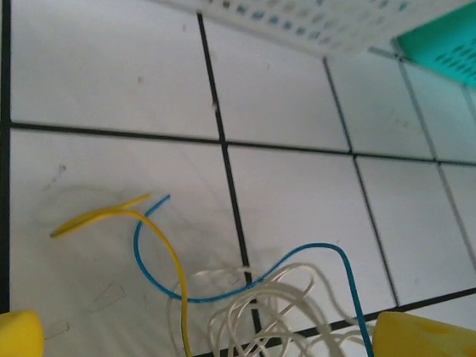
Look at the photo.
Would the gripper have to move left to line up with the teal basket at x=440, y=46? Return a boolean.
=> False
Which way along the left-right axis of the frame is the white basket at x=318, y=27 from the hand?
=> Right
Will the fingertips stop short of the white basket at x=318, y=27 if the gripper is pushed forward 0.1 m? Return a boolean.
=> True
